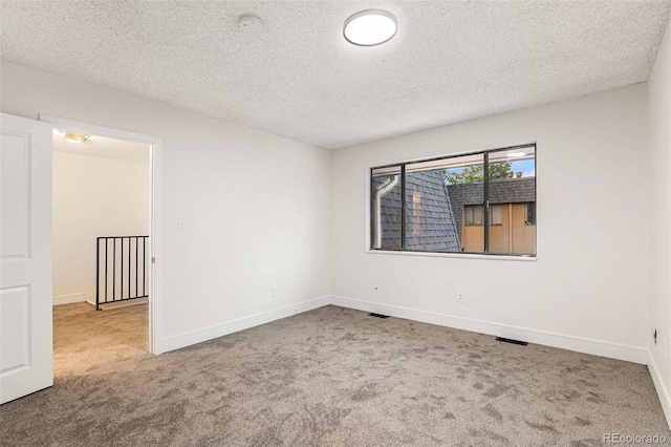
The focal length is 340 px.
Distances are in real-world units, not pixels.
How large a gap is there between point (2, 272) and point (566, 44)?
13.7 ft

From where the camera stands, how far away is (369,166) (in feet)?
16.0

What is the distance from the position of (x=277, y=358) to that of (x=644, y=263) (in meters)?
3.34

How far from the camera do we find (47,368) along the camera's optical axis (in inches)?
100

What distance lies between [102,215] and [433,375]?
599 centimetres

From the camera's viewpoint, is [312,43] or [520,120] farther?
[520,120]

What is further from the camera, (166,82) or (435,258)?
(435,258)

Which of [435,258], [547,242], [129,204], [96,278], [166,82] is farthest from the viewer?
[129,204]

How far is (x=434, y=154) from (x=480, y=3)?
7.97 ft

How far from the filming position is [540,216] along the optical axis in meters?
3.44

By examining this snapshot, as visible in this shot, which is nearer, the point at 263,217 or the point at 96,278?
the point at 263,217

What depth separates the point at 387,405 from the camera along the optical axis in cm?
228

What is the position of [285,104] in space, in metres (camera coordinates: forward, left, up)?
(3.40, 0.50, 1.21)

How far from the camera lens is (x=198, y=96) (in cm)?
316

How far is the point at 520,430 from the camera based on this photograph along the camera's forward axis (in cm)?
198

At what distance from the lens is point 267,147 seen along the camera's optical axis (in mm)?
4398

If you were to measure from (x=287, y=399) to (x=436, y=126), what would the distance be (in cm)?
339

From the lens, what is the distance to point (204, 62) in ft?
8.29

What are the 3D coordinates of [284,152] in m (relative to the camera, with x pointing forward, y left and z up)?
(4.63, 0.70, 0.98)

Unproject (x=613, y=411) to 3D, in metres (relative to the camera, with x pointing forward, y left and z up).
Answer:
(2.17, -1.80, -1.21)

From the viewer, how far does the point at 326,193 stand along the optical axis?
209 inches

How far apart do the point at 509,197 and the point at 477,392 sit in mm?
2493

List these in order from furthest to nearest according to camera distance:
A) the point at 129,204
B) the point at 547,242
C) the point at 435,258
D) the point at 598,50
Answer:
the point at 129,204
the point at 435,258
the point at 547,242
the point at 598,50
